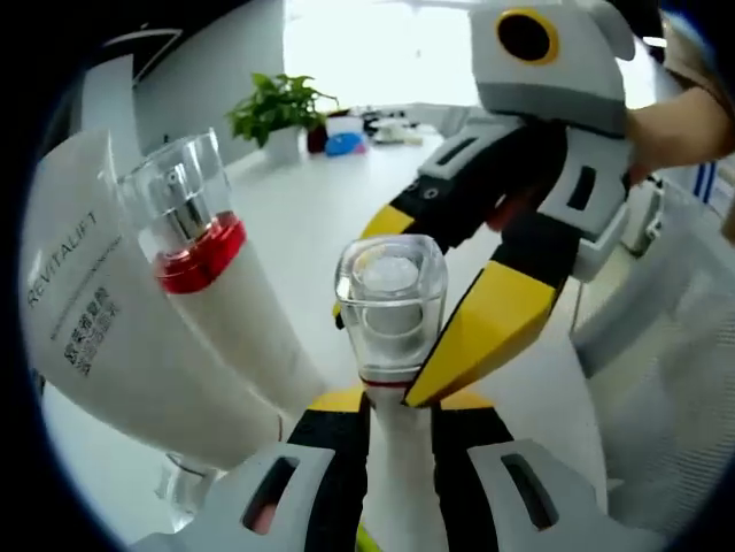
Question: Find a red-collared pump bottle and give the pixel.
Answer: column 190, row 224

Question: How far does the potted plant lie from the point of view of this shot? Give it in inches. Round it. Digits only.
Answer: 22

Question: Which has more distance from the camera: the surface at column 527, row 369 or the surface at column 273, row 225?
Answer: surface at column 273, row 225

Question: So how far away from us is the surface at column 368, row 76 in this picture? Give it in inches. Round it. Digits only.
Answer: 57

